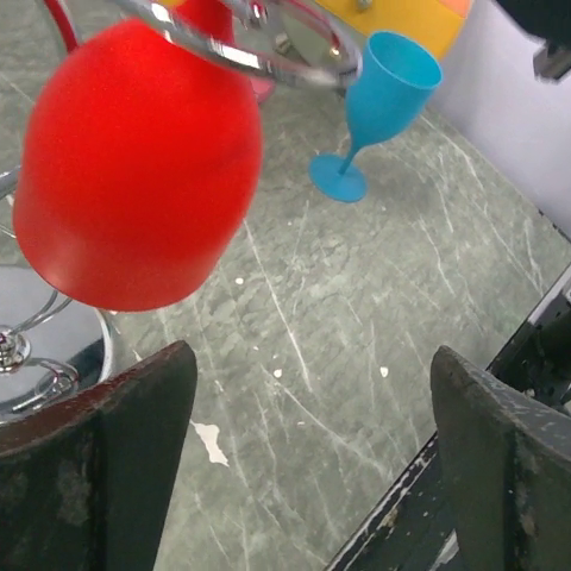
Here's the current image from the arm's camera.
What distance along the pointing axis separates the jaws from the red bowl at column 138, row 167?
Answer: 4.2 centimeters.
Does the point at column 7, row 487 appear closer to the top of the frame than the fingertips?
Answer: No.
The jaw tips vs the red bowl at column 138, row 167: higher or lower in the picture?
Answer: Lower.
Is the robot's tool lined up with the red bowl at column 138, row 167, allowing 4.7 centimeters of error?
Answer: No.
